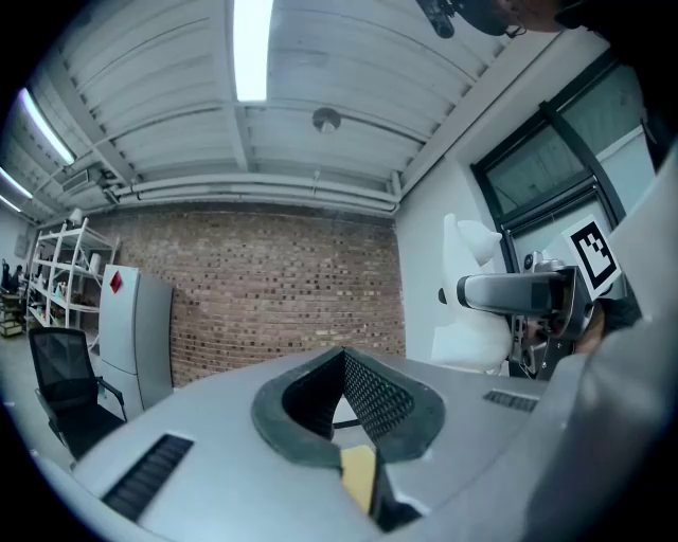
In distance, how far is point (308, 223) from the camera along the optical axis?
172.6 centimetres

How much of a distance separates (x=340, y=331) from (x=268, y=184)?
1.63 metres

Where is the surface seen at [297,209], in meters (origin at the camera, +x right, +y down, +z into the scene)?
(-0.477, -0.698, 1.734)

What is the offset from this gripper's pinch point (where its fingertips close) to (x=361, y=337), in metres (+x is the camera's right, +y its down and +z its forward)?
(0.231, 0.650, 1.464)

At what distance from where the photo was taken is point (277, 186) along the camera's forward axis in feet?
4.58

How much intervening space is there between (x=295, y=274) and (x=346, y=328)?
758mm

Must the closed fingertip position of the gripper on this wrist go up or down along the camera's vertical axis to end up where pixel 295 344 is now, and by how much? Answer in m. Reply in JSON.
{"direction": "down", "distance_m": 0.660}

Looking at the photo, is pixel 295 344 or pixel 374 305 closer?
pixel 295 344

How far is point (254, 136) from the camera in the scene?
1.12 meters

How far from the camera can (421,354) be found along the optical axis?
1414 millimetres

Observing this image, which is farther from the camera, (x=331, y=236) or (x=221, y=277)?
(x=331, y=236)

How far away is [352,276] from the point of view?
1710 millimetres

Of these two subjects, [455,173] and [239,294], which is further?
[239,294]

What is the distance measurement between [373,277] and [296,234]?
97.7 cm

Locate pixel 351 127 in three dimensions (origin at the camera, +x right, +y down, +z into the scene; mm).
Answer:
(110, -1255, 1127)

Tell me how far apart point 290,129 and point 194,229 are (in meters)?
1.44

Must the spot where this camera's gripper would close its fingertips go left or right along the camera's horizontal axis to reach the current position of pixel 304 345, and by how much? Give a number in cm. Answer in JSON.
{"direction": "left", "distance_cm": 33.4}

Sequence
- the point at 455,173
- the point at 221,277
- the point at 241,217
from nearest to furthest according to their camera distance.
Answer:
the point at 455,173 → the point at 221,277 → the point at 241,217

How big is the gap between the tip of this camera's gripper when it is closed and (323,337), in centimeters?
151.4

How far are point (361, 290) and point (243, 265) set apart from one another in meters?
1.25

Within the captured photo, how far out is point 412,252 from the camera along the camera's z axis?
1669 millimetres

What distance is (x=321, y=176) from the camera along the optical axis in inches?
66.59

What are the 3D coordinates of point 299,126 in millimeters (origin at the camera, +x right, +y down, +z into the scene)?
(-345, -1258, 1097)

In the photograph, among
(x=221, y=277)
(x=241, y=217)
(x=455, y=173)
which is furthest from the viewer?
(x=241, y=217)

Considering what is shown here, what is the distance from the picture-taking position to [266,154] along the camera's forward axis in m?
1.34

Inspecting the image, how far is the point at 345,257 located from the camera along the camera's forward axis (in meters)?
1.74

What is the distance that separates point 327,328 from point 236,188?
1.67 meters
